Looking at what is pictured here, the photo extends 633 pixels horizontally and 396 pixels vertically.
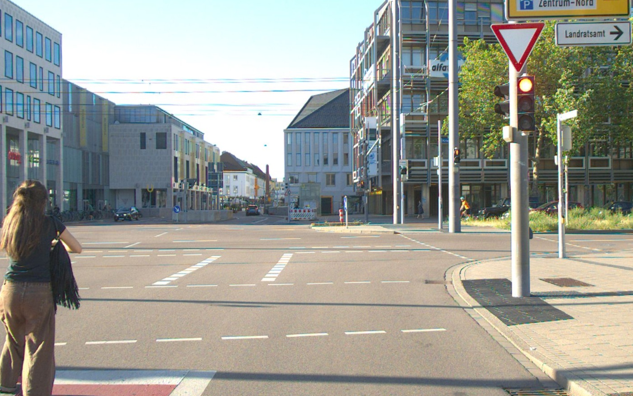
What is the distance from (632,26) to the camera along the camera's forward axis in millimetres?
10718

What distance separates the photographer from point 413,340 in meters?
7.80

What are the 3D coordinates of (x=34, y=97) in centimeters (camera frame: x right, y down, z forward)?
(-3017, -1023, 8019)

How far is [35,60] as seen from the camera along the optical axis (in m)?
80.7

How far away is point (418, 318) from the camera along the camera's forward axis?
30.5ft

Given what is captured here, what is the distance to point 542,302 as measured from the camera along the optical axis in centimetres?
1031

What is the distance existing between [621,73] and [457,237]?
4946 centimetres

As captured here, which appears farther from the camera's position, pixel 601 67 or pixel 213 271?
pixel 601 67

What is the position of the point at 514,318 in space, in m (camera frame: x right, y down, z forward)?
(2.50, 1.46, 9.01)

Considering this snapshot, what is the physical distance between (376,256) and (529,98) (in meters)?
44.3

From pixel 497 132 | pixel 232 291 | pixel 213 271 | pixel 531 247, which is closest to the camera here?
pixel 232 291

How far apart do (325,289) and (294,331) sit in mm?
3768

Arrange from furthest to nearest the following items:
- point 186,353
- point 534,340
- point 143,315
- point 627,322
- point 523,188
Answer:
1. point 523,188
2. point 143,315
3. point 627,322
4. point 534,340
5. point 186,353

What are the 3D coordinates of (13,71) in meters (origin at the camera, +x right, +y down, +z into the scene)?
(-30.42, -12.17, 75.40)

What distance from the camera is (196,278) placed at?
45.9 feet

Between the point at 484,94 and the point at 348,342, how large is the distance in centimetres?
5244

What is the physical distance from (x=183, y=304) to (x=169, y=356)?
340 centimetres

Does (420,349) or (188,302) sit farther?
(188,302)

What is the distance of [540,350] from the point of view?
7.20 m

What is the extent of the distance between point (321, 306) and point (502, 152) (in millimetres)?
59914

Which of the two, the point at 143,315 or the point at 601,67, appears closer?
the point at 143,315

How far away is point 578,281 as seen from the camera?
42.3 ft

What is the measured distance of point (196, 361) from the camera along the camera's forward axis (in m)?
6.95
